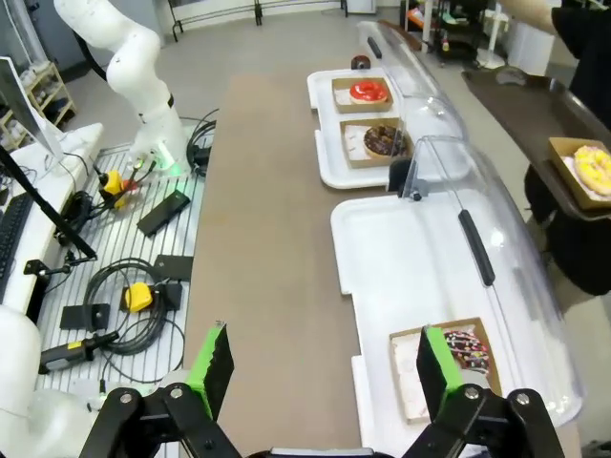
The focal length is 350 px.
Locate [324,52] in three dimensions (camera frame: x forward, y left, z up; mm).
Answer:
(2873, -167, 1692)

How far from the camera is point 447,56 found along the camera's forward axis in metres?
2.598

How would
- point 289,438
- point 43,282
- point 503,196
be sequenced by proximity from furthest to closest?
point 43,282 → point 503,196 → point 289,438

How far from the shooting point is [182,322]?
26.77 inches

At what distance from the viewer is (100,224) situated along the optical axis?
866 millimetres

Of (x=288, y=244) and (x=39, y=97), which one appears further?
(x=39, y=97)

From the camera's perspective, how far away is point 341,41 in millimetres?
2999

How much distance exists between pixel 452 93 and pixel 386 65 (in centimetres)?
214.6

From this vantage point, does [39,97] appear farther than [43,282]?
Yes

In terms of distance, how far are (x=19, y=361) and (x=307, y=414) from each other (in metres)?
0.383

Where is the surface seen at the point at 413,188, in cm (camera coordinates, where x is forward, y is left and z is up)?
(57.0, -18.5, 8.2)

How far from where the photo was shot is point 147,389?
1.923 feet

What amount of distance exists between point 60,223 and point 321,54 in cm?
284.2

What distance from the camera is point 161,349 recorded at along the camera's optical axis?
0.650 m

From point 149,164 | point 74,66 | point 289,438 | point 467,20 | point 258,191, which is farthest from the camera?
point 74,66

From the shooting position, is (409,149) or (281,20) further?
(281,20)

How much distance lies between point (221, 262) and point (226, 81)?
255.2cm

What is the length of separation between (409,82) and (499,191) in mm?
258

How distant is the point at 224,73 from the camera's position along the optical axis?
2.787 m

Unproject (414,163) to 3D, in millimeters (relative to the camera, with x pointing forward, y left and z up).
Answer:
(522, -172, 115)

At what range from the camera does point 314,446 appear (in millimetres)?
405

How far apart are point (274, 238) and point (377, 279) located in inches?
7.65

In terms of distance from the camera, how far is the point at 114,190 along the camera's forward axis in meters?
0.855
